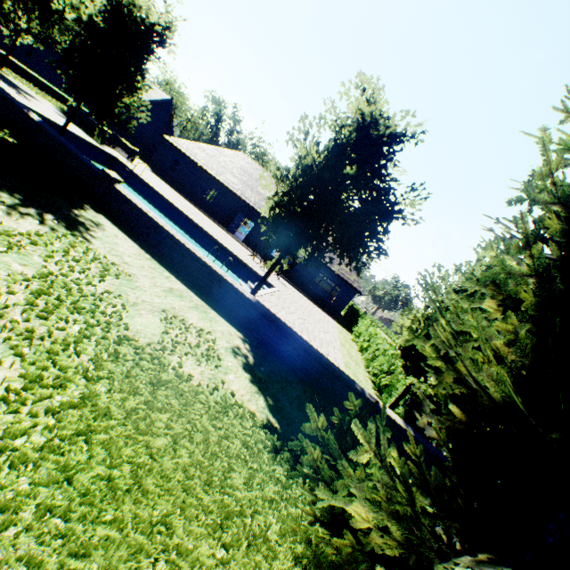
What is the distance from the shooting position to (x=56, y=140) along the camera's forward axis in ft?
29.0

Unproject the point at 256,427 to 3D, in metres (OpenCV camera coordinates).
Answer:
(-0.46, 2.24, 4.49)

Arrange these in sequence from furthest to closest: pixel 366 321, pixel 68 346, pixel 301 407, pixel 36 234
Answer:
1. pixel 366 321
2. pixel 301 407
3. pixel 36 234
4. pixel 68 346

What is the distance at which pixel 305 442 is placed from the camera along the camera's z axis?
3471 mm

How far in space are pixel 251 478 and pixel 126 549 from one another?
5.32ft

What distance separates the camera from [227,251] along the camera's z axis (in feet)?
61.3

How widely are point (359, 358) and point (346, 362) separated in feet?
12.1

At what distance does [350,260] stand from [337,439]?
222 inches

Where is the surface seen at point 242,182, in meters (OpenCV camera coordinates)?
(-4.46, -10.83, 30.02)

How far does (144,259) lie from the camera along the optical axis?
7438mm

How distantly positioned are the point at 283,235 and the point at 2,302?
606cm

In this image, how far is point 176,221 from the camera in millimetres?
19156

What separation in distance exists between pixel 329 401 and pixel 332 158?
651cm

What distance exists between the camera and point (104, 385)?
10.8 feet

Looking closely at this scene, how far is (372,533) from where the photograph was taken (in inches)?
80.2

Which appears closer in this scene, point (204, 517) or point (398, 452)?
point (204, 517)

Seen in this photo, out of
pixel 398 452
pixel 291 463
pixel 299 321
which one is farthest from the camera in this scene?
pixel 299 321

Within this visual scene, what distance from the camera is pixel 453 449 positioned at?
295 cm

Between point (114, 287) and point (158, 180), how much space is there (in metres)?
23.3

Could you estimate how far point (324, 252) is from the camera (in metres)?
8.15

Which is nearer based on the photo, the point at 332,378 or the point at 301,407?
the point at 301,407

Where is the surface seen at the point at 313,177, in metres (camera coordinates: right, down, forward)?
(0.81, -3.01, 7.99)

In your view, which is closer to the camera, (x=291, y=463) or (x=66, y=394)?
(x=66, y=394)
